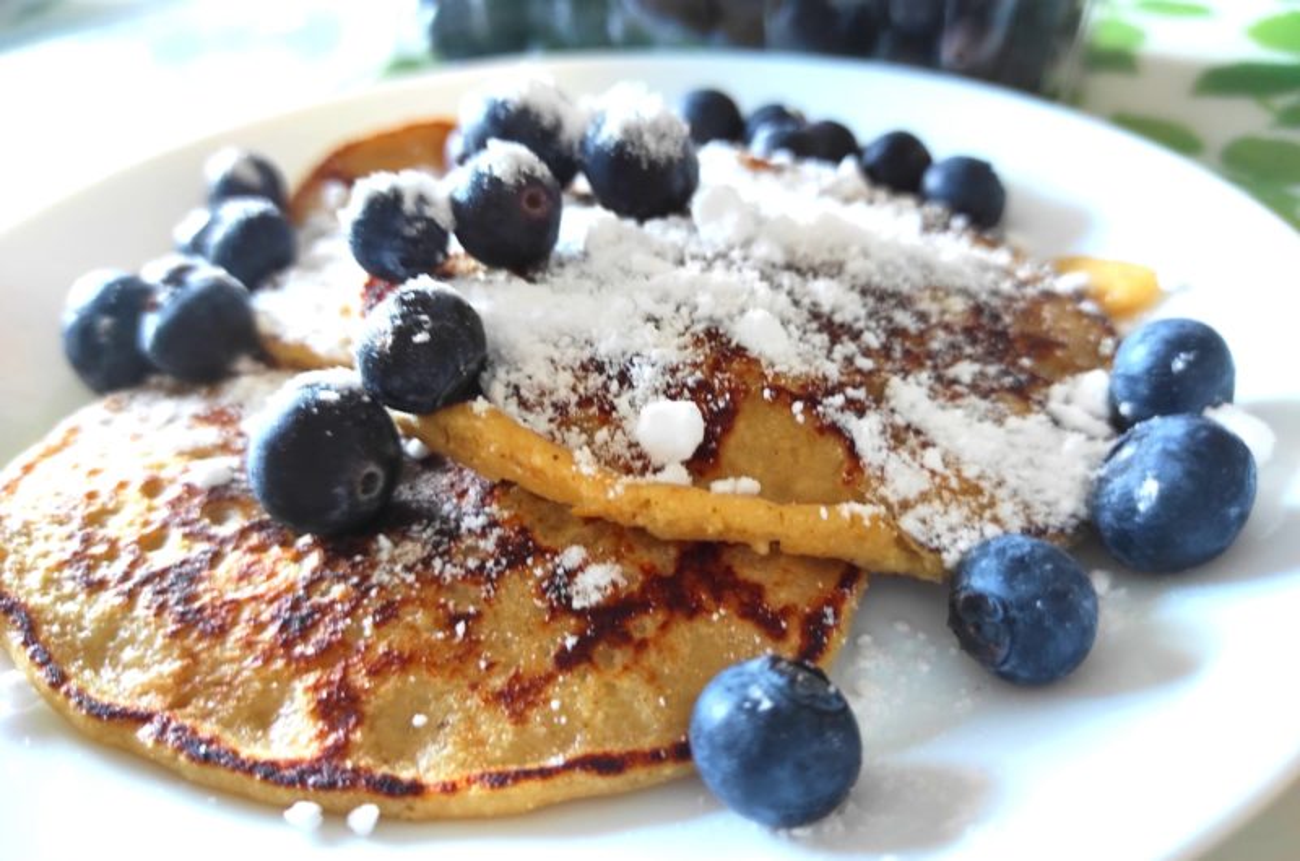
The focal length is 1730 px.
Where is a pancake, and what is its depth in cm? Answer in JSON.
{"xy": [769, 363], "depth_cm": 17.5}
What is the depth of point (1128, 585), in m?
0.170
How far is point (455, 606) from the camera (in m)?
0.165
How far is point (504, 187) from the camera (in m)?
0.176
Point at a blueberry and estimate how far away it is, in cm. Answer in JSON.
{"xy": [775, 741], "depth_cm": 14.7}
